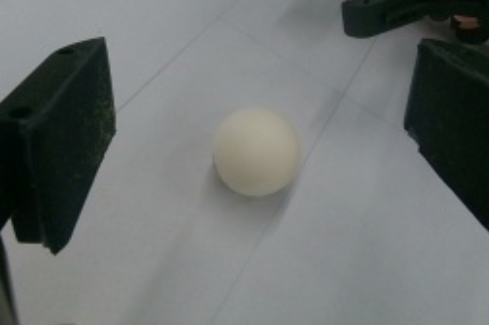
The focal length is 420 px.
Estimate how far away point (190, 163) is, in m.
0.204
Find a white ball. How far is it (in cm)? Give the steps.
Position in the image: (258, 153)
Opposite edges: (249, 108), (263, 194)
Size in the image = √((263 − 249)² + (194 − 108)²) = 87 px
Actual size ≈ 3.7 cm
Distance from the camera = focal length × actual size / size in the image = 420 × 3.7 / 87 = 17.9 cm
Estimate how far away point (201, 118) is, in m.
0.221
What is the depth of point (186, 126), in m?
0.216
